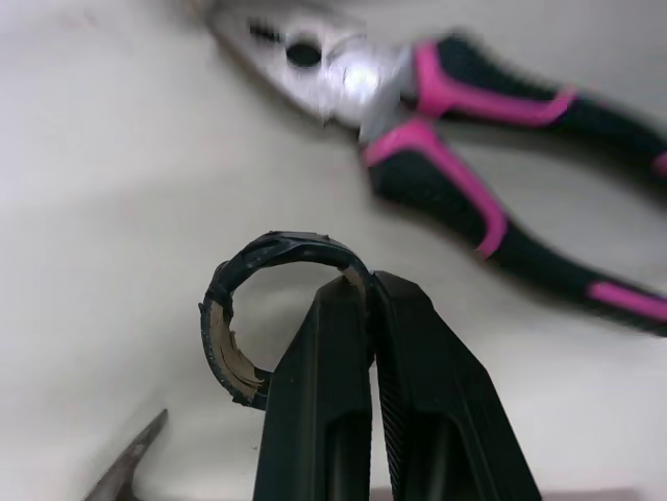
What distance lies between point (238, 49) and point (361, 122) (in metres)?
0.04

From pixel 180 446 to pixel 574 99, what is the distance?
149 millimetres

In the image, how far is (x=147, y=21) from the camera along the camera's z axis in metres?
0.12

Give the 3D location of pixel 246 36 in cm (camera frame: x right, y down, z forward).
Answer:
(-2.3, -5.9, 11.2)

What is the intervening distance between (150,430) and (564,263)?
0.13 m

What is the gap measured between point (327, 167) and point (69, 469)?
4.87 inches

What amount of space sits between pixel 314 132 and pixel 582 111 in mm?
73

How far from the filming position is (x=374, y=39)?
116 mm

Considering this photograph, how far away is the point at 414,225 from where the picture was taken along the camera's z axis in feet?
0.39

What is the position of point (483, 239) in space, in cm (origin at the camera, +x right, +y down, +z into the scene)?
(4.2, -0.3, 11.3)

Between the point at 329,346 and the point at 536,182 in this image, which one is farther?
the point at 536,182

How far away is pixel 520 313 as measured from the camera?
0.12 meters

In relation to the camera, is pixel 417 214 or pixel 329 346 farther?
pixel 417 214

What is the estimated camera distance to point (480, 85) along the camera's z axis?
108 mm

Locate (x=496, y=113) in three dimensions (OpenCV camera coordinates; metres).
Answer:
(0.045, -0.037, 0.109)

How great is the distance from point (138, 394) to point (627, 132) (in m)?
0.16

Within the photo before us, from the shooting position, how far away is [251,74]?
11.7cm

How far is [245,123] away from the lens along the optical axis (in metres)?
0.12

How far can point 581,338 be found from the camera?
0.12 meters

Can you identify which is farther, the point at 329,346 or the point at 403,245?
the point at 403,245

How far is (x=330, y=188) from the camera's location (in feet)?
0.39
